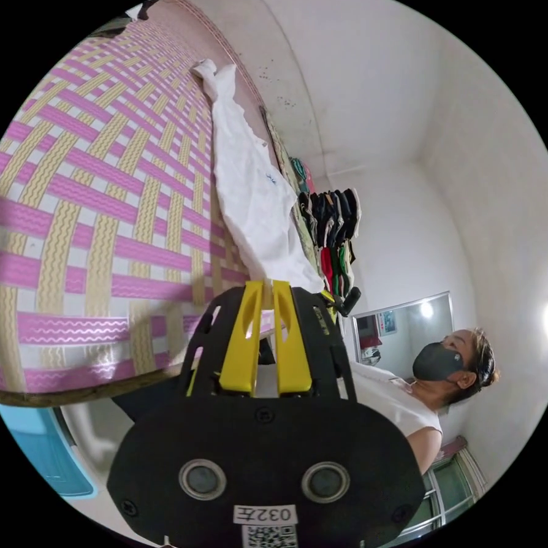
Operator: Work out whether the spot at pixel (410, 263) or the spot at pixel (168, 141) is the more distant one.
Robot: spot at pixel (410, 263)
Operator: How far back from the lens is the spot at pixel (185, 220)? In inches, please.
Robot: 8.1
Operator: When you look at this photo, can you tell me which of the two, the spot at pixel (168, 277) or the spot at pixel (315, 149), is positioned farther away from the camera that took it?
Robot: spot at pixel (315, 149)
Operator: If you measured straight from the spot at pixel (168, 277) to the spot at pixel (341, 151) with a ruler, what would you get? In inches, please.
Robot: 126.2
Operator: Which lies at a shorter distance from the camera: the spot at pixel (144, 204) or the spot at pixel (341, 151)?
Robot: spot at pixel (144, 204)
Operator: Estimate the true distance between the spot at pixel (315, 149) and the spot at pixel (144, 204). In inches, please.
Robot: 115.4
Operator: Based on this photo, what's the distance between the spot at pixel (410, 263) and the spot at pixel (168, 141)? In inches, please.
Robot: 122.7
